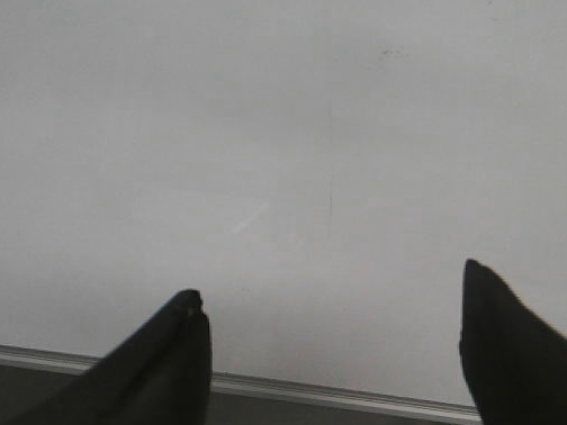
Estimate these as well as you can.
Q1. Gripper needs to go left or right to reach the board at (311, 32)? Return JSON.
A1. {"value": "left"}

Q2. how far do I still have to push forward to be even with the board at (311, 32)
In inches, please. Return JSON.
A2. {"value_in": 8}

